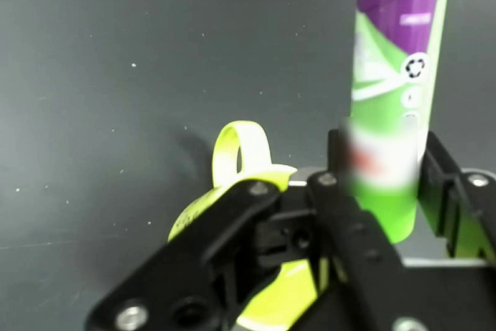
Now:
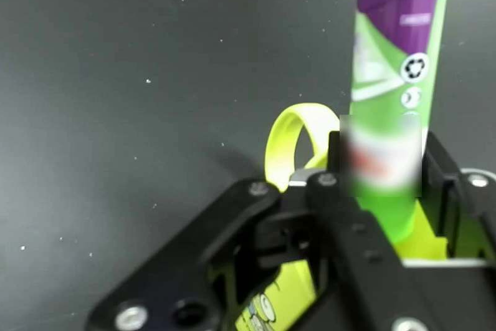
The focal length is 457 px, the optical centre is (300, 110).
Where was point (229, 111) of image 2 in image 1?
[197, 99]
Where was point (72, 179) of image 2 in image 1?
[60, 141]
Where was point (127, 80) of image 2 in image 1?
[116, 61]
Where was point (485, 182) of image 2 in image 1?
on the gripper
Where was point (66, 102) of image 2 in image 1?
[64, 76]
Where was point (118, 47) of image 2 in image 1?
[112, 30]
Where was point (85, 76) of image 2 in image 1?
[82, 55]
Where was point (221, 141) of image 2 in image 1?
[185, 125]
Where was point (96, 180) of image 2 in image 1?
[79, 145]
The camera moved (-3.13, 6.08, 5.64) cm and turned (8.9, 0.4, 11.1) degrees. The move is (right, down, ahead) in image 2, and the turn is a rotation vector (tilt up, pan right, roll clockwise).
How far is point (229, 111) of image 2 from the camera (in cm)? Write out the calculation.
Match in image 1: (197, 99)
Lens distortion: small
Corrected for the turn = (197, 99) rotated by (-8.9, -0.4, -11.1) degrees = (199, 191)
Shift in y = 191 - 111 = 80 px
Pixels from centre = 191 - 110 = 81 px
Depth = (focal length × move down - pixels from centre × move ahead) / shift = (457 × 6.08 - 81 × 5.64) / 80 = (2778.56 - 456.84) / 80 = 2321.72 / 80 = 29.0 cm
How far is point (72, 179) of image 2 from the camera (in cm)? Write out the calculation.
Match in image 1: (60, 141)
Lens distortion: small
Corrected for the turn = (60, 141) rotated by (-8.9, -0.4, -11.1) degrees = (66, 262)
Shift in y = 262 - 179 = 83 px
Pixels from centre = 262 - 110 = 152 px
Depth = (focal length × move down - pixels from centre × move ahead) / shift = (457 × 6.08 - 152 × 5.64) / 83 = (2778.56 - 857.28) / 83 = 1921.28 / 83 = 23.1 cm
